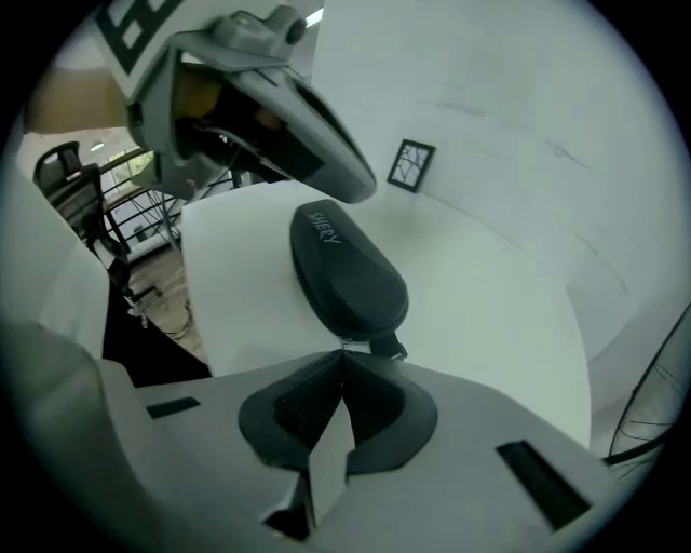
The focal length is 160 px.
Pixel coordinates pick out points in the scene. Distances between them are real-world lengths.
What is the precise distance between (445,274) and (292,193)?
0.361m

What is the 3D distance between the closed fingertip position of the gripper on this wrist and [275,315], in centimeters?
6.7

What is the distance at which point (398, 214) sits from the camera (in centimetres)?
32.9

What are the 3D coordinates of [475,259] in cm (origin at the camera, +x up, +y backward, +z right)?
(2.3, -24.1, 22.8)

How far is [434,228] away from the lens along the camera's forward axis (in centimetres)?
30.2

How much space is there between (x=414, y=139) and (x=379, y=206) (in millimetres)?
302

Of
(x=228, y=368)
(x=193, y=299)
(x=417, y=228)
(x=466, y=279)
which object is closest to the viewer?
(x=228, y=368)

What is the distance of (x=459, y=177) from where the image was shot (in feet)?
1.195

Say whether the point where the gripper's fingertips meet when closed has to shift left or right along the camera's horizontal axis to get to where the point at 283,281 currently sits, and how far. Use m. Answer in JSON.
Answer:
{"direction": "left", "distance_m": 0.060}

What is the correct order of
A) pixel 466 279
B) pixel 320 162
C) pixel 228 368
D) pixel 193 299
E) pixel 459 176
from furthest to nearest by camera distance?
pixel 459 176 > pixel 466 279 > pixel 193 299 > pixel 228 368 > pixel 320 162

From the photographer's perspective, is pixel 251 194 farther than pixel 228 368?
Yes

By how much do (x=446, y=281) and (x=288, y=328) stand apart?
0.649 ft

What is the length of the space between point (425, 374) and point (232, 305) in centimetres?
16.9

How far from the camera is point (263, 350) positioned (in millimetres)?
116

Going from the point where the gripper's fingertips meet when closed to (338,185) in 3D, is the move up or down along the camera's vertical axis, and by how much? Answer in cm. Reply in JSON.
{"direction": "up", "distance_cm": 10.7}

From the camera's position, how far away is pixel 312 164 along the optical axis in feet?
0.245

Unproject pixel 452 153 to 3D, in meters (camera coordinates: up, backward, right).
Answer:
(0.331, -0.345, 0.299)

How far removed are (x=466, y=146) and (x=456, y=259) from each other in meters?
0.356

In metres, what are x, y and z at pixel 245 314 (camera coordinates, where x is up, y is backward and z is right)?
(-0.040, -0.137, -0.093)

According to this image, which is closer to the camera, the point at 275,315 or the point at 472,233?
the point at 275,315

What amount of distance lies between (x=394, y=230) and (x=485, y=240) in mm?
232

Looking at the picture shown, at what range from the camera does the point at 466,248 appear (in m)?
0.261

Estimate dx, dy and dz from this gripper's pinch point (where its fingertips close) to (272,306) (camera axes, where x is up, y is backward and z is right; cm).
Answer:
(2.1, -4.1, -6.3)

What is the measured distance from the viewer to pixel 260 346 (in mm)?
118

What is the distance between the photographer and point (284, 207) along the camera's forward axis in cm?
30.1

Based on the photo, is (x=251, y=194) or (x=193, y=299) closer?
(x=193, y=299)

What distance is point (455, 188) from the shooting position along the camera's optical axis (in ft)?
1.268
